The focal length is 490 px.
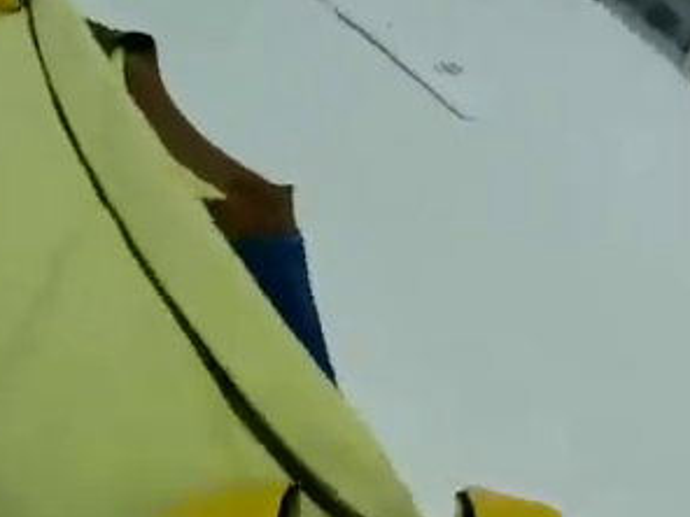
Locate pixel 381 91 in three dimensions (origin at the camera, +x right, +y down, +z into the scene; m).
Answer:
(0.019, -0.092, 0.262)

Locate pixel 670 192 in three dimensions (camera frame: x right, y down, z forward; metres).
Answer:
(0.248, -0.052, 0.318)

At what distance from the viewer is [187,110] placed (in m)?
0.208

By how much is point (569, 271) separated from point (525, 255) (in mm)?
27

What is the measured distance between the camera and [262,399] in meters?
0.134

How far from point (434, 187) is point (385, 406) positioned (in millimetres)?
112

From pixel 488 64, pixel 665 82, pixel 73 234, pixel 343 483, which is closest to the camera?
pixel 343 483

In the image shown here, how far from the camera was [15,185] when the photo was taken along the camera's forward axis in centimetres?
14.8

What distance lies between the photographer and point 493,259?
0.687ft

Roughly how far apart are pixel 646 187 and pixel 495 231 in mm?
175

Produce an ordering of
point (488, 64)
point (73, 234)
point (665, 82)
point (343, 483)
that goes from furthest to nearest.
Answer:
point (665, 82) > point (488, 64) > point (73, 234) > point (343, 483)

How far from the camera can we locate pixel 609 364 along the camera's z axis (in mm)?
194

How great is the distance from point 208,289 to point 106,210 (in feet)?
0.160

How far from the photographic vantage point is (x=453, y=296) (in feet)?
0.622

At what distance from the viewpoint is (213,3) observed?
0.898 feet

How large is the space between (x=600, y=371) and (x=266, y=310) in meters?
0.144

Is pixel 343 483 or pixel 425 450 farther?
pixel 425 450

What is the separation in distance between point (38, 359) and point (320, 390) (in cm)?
8.3

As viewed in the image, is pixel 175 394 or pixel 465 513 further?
pixel 175 394

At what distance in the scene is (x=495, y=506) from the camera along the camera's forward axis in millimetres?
93

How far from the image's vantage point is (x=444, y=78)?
29.4 centimetres

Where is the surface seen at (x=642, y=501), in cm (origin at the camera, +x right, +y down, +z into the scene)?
(11.9, 9.9, 15.6)

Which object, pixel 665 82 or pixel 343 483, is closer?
pixel 343 483
